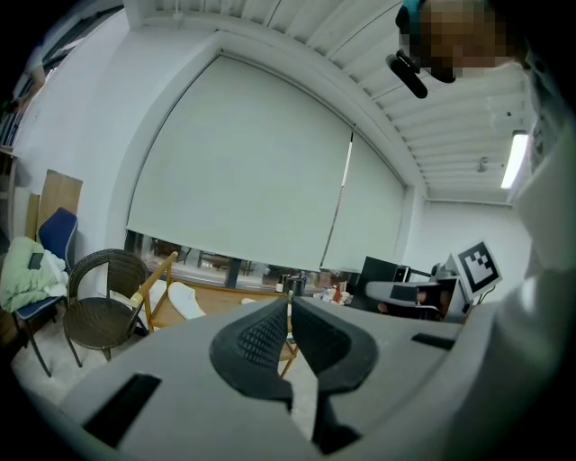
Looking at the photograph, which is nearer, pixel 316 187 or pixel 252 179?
pixel 252 179

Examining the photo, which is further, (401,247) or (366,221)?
(401,247)

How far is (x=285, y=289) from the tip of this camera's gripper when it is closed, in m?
1.187

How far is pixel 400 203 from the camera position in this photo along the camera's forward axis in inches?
91.00

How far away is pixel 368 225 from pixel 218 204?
1.882 meters

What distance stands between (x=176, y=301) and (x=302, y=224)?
3.597 feet

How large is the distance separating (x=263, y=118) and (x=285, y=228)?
102.7cm

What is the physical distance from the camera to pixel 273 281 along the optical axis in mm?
1556

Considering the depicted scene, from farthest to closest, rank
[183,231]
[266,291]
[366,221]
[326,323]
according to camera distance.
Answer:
[366,221] > [266,291] > [183,231] > [326,323]

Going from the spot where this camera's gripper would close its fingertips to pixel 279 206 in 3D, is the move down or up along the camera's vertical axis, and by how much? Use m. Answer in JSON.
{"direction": "up", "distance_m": 0.265}

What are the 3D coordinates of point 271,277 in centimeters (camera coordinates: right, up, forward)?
(-19.9, -55.6, 156.2)

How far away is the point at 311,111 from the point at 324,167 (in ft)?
2.237

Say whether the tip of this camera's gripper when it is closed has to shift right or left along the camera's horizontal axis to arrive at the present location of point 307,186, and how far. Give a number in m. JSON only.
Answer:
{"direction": "right", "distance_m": 0.177}

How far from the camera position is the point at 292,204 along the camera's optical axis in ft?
3.970

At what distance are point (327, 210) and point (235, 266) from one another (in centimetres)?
104.8

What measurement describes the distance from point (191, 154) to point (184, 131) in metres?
0.219

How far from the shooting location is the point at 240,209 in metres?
1.024

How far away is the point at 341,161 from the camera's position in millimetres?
1433

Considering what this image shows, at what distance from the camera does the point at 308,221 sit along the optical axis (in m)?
1.305

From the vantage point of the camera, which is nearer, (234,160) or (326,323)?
(326,323)

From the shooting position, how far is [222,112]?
854mm

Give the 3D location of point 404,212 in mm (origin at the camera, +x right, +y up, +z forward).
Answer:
(2444, 401, 2334)

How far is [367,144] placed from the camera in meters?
1.655

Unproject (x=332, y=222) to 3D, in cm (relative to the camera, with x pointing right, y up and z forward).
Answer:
(48.8, 9.1, 145.0)

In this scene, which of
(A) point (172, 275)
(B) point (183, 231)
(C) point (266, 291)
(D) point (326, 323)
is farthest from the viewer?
(C) point (266, 291)

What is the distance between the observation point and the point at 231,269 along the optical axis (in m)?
1.081

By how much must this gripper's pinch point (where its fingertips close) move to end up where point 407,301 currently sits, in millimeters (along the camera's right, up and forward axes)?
(144, -36, 19)
